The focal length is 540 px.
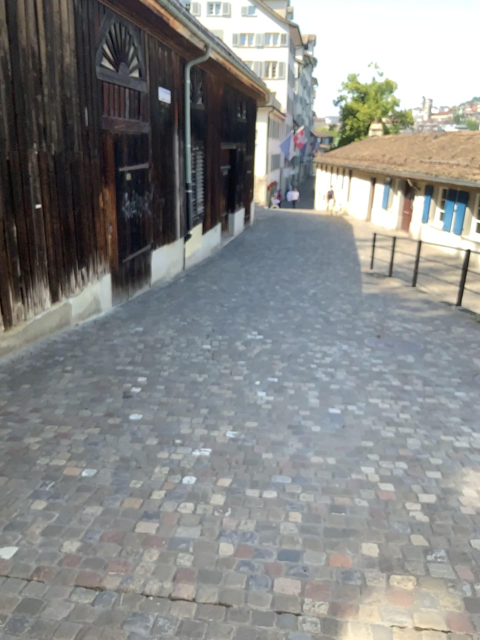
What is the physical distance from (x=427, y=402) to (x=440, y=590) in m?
2.45

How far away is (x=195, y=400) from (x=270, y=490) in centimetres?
155

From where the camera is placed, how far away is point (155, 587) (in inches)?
86.1

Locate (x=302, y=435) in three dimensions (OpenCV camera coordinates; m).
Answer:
(0.43, 0.81, 3.75)

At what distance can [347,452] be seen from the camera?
349 centimetres

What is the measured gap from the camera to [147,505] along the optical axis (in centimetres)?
280

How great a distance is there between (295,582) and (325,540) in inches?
13.5

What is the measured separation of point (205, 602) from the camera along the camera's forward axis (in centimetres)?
210

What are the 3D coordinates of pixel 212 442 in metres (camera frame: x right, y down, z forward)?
(-0.19, 0.83, 3.59)

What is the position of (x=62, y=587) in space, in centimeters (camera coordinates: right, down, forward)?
(-72, 109, 218)

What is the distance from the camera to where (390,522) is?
106 inches

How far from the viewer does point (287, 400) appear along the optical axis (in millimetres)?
4457

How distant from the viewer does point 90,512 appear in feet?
8.92

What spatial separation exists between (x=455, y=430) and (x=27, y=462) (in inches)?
115

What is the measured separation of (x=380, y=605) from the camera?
210 cm

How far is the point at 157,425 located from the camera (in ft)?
12.7
